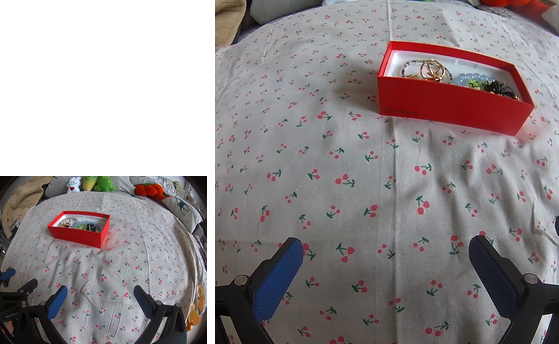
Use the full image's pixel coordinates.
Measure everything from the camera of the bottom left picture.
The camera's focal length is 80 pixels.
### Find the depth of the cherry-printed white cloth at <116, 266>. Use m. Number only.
0.212

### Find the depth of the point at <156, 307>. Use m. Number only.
0.056

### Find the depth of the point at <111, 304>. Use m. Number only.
0.162

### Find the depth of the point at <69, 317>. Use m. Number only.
0.143

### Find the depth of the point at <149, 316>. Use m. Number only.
0.056

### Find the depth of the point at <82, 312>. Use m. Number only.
0.152

